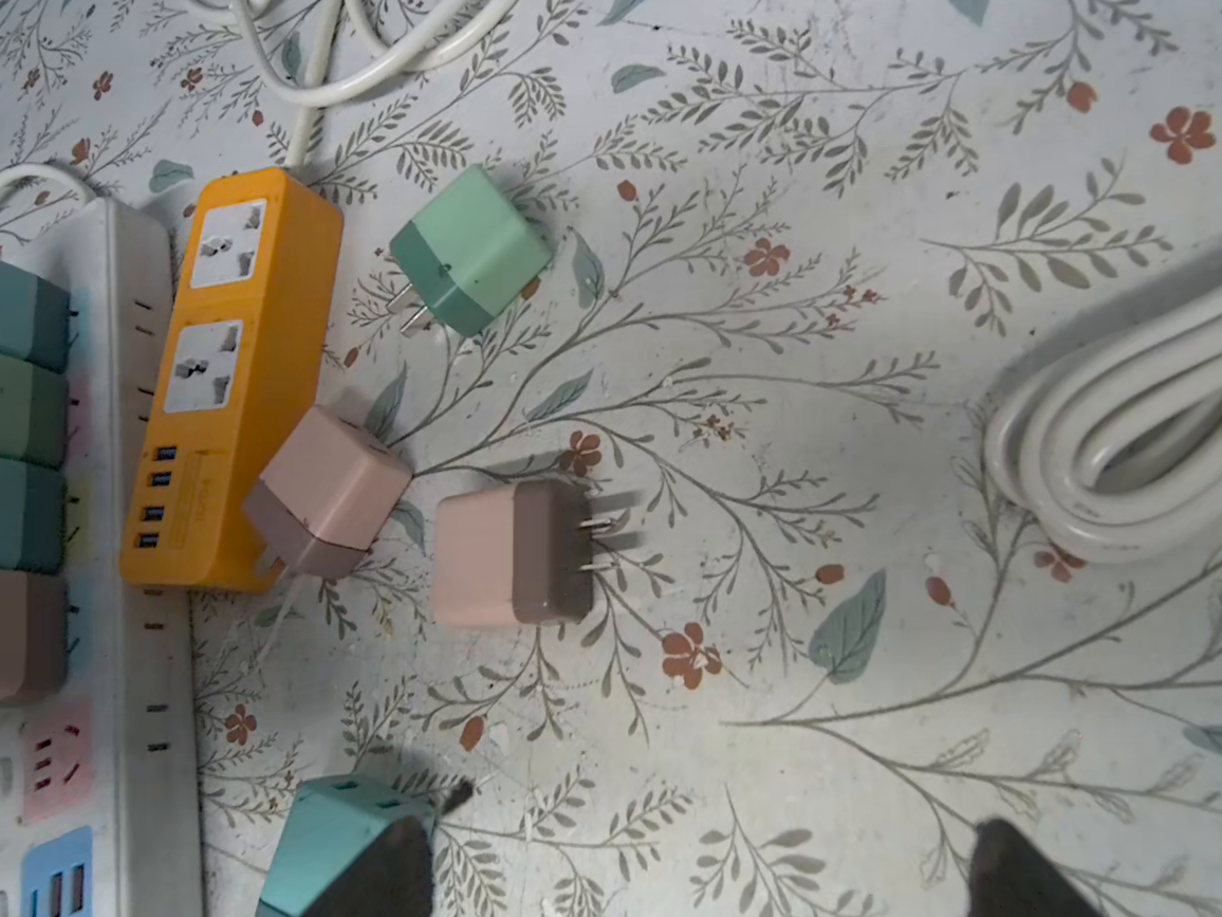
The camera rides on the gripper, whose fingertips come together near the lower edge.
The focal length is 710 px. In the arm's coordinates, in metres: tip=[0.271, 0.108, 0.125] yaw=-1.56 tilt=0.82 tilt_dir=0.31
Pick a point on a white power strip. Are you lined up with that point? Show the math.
White power strip: pixel (78, 897)
Where the gripper would land, going straight down: (835, 780)
Offset right in the picture ≈ -0.248 m
Offset up in the picture ≈ -0.041 m
Picture right, in the arm's axes = (cos(yaw), sin(yaw)) = (cos(-1.56), sin(-1.56)) = (0.011, -1.000)
Picture up, in the arm's axes = (-sin(yaw), cos(yaw)) = (1.000, 0.011)
Move = offset right · picture right + offset up · picture up = -0.248 · (0.011, -1.000) + (-0.041) · (1.000, 0.011) = (-0.044, 0.248) m
Goal = tip + move = (0.271, 0.108) + (-0.044, 0.248) = (0.227, 0.356) m
Distance to move = √((-0.044)² + 0.248²) = 0.252 m
Lined up (within 0.02 m)? 0.252 ≥ 0.02, so no
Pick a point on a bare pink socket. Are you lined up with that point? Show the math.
Bare pink socket: pixel (332, 474)
Where the gripper would land, going straight down: (835, 780)
Offset right in the picture ≈ -0.168 m
Offset up in the picture ≈ 0.089 m
Picture right, in the arm's axes = (cos(yaw), sin(yaw)) = (cos(-1.56), sin(-1.56)) = (0.011, -1.000)
Picture up, in the arm's axes = (-sin(yaw), cos(yaw)) = (1.000, 0.011)
Move = offset right · picture right + offset up · picture up = -0.168 · (0.011, -1.000) + 0.089 · (1.000, 0.011) = (0.087, 0.169) m
Goal = tip + move = (0.271, 0.108) + (0.087, 0.169) = (0.358, 0.277) m
Distance to move = √(0.087² + 0.169²) = 0.190 m
Lined up (within 0.02 m)? 0.190 ≥ 0.02, so no
